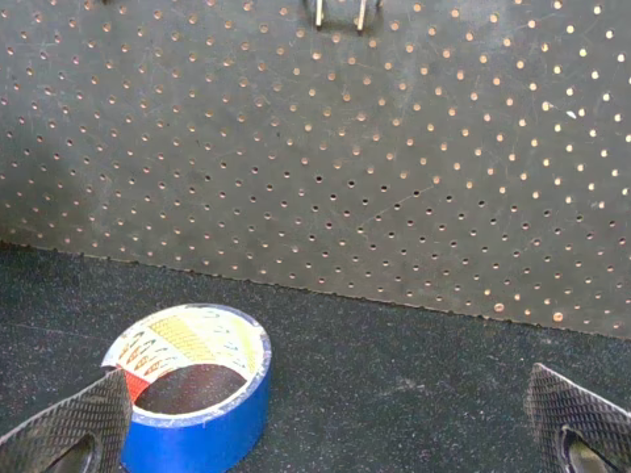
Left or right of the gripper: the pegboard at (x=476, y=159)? right
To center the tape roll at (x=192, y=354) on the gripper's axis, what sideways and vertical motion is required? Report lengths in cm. left by 9 centimeters, down by 13 centimeters
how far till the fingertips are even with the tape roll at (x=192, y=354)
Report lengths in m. about 0.14 meters
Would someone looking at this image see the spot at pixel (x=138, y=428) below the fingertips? yes
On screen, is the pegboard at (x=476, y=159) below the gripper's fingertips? no
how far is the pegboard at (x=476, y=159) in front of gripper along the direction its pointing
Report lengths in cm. about 24 centimeters
